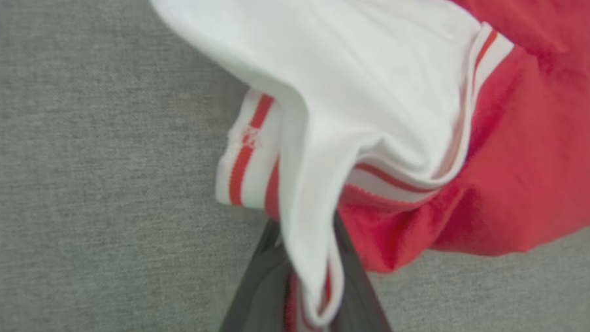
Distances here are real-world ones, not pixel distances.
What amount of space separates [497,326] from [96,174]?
18.1 cm

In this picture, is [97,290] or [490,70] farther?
[490,70]

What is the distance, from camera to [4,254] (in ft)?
0.327

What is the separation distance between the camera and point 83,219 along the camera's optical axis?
0.349ft

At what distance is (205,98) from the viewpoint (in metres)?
0.121

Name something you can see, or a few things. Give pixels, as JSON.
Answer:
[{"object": "white sleeve", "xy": [332, 89]}]

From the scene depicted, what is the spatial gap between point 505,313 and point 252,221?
12.6cm

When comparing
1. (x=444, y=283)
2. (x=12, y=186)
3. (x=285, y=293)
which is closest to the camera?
(x=285, y=293)

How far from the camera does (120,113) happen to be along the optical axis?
113 millimetres

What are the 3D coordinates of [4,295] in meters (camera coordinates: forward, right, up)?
(0.098, -0.096, -0.043)

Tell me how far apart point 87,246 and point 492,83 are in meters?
0.172

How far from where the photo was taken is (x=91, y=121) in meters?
0.111

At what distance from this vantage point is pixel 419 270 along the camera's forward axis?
0.134 metres

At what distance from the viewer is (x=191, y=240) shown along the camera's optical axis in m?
0.114

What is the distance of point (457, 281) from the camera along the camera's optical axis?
0.138 metres

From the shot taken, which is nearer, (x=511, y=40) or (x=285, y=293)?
(x=285, y=293)

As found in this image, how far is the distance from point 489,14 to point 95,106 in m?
0.170

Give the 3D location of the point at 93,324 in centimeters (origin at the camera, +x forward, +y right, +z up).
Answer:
(10.4, -6.9, -5.4)
